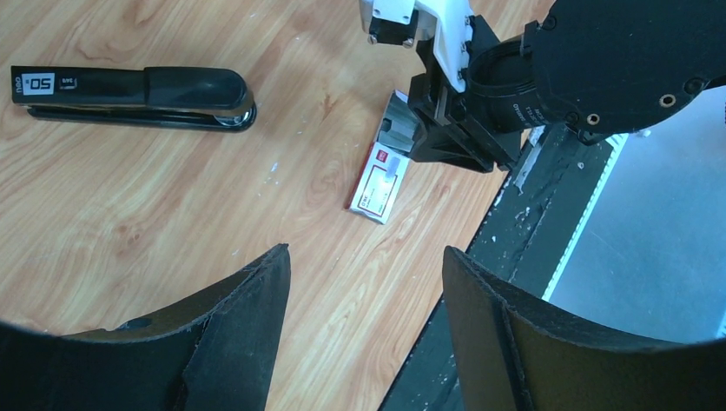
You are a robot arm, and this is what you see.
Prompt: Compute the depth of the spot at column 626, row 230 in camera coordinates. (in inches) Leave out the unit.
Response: 18.9

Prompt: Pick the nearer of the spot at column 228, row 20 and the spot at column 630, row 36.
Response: spot at column 630, row 36

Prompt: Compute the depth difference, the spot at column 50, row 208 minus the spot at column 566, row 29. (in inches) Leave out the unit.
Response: 5.4

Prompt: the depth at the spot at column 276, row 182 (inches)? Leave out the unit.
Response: 12.9

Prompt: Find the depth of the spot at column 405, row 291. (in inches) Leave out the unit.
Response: 14.8

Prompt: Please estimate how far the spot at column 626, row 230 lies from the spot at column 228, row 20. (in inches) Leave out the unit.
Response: 20.5

